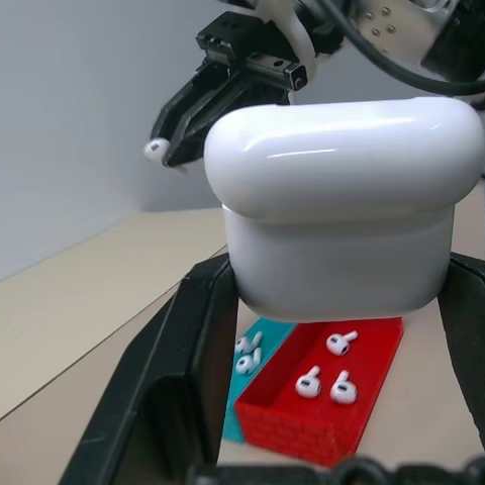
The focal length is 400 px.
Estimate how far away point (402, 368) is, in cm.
29.9
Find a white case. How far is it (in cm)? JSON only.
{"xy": [340, 196], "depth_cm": 7.1}
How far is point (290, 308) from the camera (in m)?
0.089
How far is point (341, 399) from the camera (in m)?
0.269
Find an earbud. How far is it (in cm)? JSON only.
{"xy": [308, 384], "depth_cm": 28.8}
